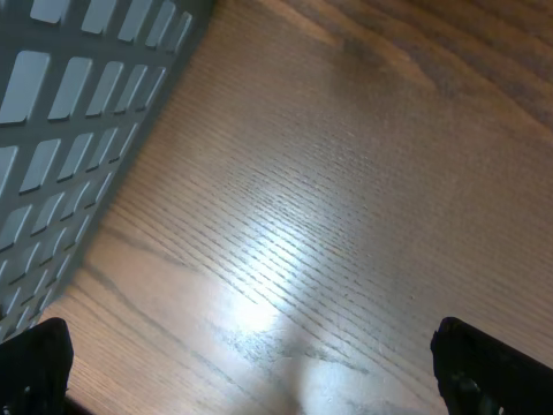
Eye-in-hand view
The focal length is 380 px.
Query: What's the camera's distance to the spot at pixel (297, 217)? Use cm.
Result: 25.3 cm
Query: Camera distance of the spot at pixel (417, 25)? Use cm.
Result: 21.3 cm
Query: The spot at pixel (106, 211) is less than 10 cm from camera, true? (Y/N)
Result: N
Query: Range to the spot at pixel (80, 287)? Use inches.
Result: 12.3 in
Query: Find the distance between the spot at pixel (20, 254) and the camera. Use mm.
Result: 187 mm
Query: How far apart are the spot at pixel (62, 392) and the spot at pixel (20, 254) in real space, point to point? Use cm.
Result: 12.6 cm
